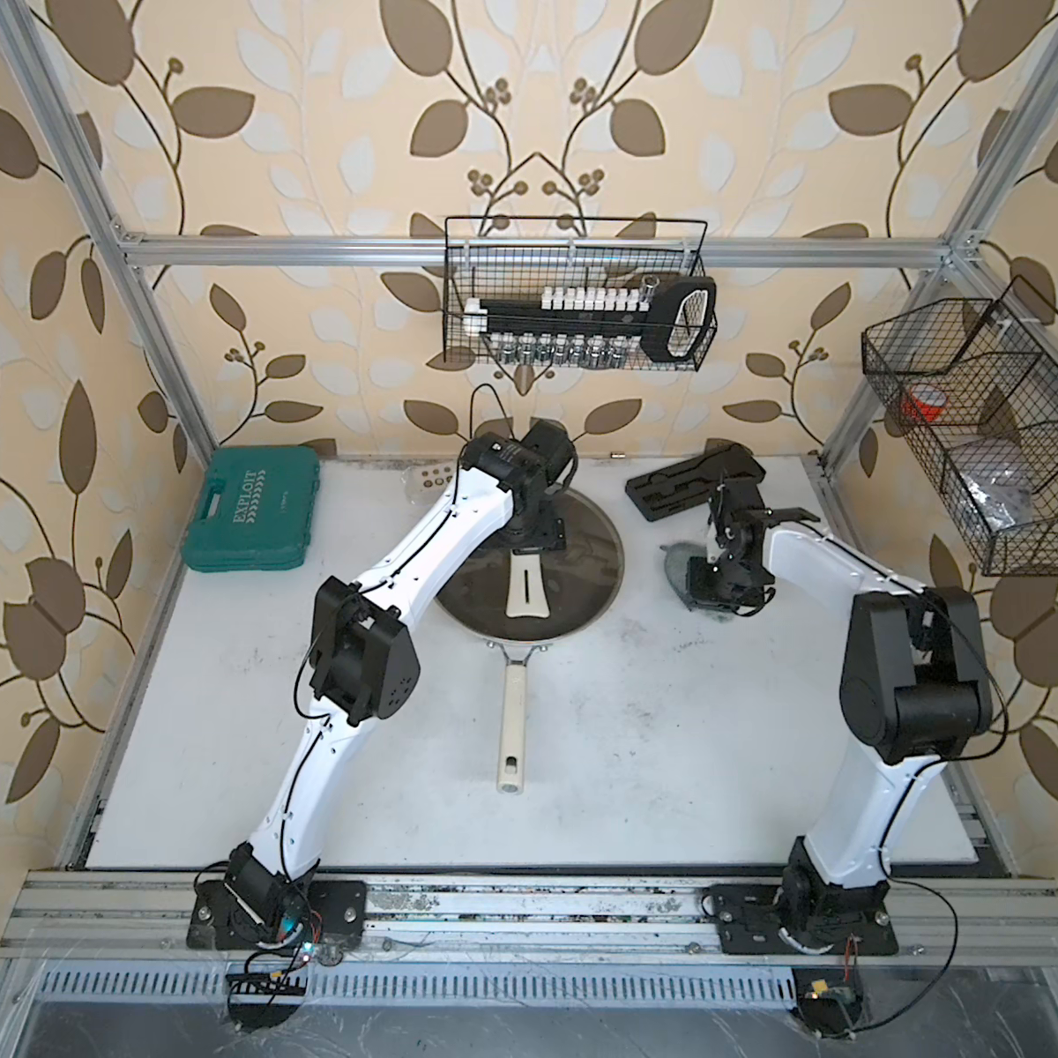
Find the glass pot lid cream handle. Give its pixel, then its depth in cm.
(517, 596), 87.0 cm
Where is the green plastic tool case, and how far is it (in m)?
(260, 504), 1.092 m
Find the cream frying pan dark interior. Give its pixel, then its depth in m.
(515, 643), 0.910 m
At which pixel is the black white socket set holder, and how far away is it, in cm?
(567, 327), 87.2 cm
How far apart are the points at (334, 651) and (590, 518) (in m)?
0.552
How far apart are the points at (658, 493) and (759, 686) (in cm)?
36.6
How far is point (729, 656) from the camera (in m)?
0.968
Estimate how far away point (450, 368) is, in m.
1.124
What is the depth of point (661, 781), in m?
0.857
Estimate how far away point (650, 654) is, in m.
0.975
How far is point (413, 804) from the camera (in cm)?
83.6
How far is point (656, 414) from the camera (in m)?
1.189
